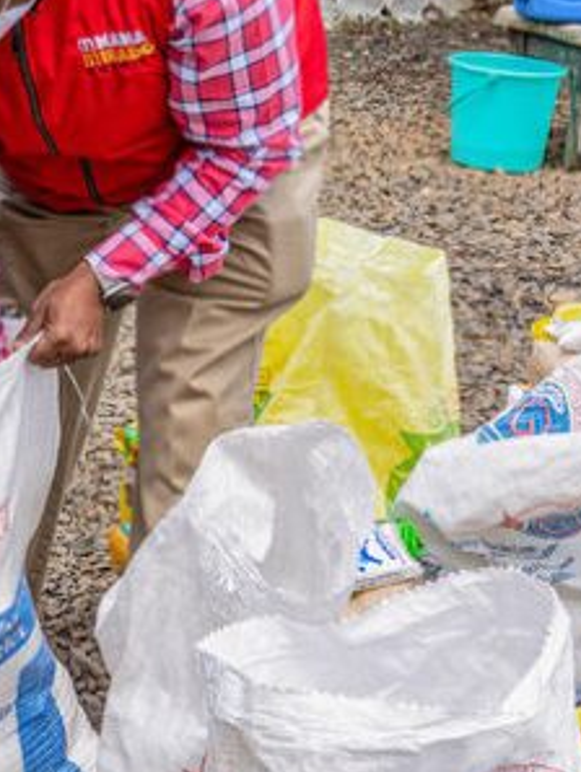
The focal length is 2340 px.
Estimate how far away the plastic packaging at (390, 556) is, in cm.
371.7
